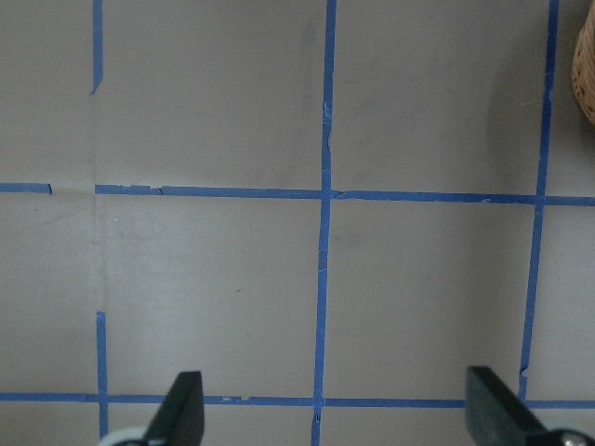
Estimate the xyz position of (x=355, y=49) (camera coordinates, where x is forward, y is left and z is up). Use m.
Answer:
(0.453, -0.059, 0.182)

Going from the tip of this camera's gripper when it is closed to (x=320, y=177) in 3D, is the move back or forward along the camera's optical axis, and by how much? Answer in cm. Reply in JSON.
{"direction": "forward", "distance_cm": 30.8}

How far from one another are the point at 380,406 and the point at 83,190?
412 millimetres

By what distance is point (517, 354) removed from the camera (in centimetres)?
49.5

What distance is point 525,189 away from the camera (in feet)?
1.551

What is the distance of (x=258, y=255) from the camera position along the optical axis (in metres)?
0.477

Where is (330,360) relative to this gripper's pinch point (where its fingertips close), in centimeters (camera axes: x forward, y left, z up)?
(33.2, -2.4, -9.9)

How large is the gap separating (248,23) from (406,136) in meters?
0.203

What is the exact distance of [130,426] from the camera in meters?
0.498

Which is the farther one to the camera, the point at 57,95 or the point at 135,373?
the point at 135,373

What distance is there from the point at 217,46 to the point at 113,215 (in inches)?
8.30

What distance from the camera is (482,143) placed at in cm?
46.6

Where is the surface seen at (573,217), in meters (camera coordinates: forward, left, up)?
(0.477, -0.303, 0.006)

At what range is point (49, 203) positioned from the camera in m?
0.467

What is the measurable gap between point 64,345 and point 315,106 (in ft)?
1.265

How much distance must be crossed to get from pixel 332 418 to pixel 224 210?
0.885ft

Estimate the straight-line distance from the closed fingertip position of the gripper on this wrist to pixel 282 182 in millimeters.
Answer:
325

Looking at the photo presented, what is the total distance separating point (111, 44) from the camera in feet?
1.473

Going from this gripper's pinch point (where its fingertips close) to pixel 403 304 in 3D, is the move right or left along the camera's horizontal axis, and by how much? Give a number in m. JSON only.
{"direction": "right", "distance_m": 0.106}

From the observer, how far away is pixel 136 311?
48.2 cm

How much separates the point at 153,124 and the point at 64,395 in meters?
0.324

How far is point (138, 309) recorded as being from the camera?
18.98 inches

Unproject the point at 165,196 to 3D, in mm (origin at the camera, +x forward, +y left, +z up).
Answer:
(468, 144, 29)

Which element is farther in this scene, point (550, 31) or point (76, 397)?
point (76, 397)
